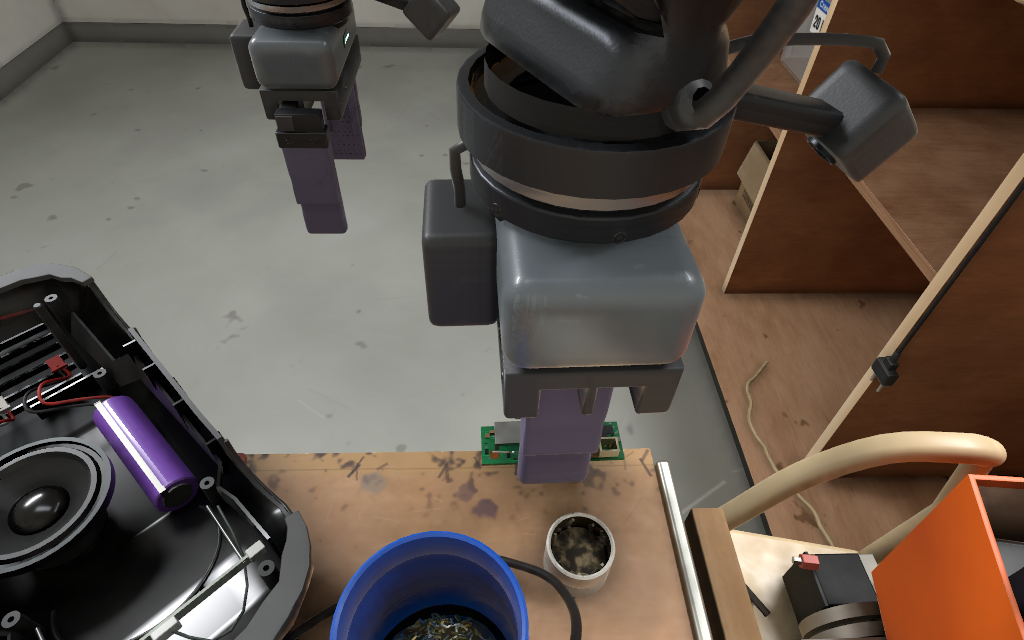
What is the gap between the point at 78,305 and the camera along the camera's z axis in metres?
0.313

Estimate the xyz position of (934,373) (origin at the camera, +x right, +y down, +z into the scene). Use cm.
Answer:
(58.7, 7.4, 82.7)

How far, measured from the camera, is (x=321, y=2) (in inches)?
14.16

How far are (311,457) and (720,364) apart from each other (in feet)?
3.464

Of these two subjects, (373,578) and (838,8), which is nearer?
(373,578)

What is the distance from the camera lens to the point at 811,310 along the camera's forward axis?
4.337ft

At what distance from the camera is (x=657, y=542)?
0.259m

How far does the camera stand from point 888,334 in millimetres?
1277

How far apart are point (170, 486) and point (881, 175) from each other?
979 millimetres

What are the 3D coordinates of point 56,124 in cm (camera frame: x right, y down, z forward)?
(-140.1, -60.1, 183.1)

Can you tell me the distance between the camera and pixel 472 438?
108.7 centimetres

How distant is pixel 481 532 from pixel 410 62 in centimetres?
226.1

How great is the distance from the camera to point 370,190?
163.2 cm

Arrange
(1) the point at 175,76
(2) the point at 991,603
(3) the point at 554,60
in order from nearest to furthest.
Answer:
(3) the point at 554,60
(2) the point at 991,603
(1) the point at 175,76

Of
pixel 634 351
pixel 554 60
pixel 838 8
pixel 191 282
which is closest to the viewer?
pixel 554 60

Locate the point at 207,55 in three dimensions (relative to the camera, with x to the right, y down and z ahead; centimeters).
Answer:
(-113.4, -98.5, 221.6)

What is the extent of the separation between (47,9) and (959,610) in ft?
9.635

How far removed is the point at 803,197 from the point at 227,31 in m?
2.158

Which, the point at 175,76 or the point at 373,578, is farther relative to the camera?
the point at 175,76

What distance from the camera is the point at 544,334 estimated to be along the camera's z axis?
14.5cm

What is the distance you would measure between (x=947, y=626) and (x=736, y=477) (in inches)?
29.11

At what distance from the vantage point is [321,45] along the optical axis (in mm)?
356

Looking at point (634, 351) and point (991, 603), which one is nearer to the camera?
point (634, 351)
